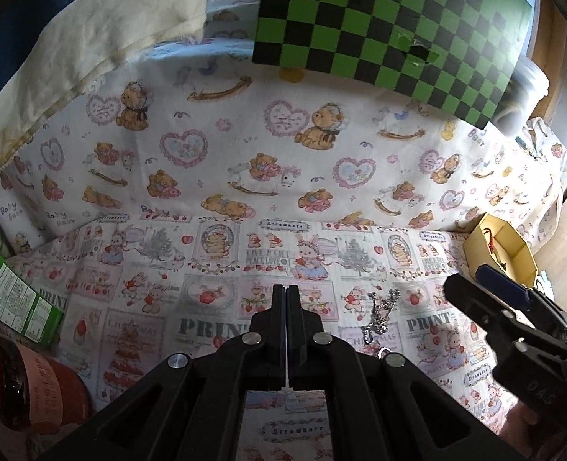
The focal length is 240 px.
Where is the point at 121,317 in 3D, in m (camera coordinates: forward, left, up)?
(0.134, 0.119, -0.064)

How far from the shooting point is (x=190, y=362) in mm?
63

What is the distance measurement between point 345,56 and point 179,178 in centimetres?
14.6

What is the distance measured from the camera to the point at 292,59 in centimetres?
9.4

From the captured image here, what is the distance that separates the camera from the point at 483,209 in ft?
0.74

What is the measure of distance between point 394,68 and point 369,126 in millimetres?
54

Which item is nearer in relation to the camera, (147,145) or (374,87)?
(374,87)

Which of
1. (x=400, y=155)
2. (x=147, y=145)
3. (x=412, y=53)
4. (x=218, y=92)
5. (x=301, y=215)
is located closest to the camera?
(x=412, y=53)

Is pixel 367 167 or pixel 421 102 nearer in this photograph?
pixel 421 102

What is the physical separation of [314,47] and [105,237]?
0.738ft

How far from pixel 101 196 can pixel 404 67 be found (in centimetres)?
25.9

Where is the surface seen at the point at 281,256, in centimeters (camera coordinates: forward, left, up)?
(18.9, 0.2, -2.1)

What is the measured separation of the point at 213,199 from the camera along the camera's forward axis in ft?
0.63

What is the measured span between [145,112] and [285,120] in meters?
0.10

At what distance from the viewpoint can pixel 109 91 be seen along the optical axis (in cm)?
10.4

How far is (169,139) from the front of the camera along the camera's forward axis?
5.62 inches

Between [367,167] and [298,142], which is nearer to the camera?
[298,142]

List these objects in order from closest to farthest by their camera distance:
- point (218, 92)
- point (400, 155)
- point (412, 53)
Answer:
1. point (412, 53)
2. point (218, 92)
3. point (400, 155)

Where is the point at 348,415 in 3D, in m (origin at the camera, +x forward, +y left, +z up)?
(0.043, -0.016, -0.045)

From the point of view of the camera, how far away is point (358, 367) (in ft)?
0.20

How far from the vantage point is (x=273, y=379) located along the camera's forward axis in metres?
0.07

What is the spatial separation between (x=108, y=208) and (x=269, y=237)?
6.46 inches

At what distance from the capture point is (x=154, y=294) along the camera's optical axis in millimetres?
151
